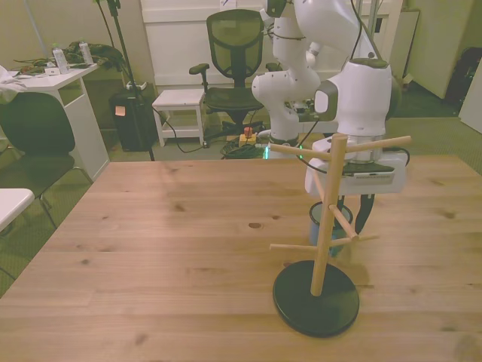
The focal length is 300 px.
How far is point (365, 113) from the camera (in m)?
0.520
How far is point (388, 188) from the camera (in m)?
0.593
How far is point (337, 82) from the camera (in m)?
0.574
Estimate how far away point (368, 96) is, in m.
0.509
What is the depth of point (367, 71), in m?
0.502
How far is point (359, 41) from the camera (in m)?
0.662
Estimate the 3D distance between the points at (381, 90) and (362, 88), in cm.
3.1
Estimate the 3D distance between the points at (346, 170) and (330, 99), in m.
0.141
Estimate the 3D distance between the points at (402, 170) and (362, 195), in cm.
8.8
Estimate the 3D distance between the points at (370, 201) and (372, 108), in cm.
19.7
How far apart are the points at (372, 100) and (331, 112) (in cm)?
8.6
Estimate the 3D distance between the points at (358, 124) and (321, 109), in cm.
9.6
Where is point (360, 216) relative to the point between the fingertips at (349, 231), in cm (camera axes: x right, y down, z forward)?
1.6, -3.3, -2.0
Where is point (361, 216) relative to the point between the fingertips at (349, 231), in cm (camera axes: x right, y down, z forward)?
1.7, -3.4, -2.2
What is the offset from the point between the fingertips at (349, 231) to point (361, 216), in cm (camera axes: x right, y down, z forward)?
1.9, -3.4, -2.2
